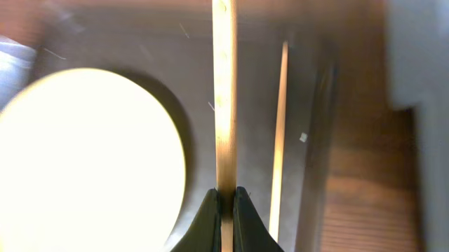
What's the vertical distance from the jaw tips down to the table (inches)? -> 4.7 inches.
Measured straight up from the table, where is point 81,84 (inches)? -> 0.8 inches.
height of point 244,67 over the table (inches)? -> 0.0 inches.
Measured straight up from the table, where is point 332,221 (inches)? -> 0.0 inches.
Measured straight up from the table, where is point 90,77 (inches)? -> 0.8 inches.
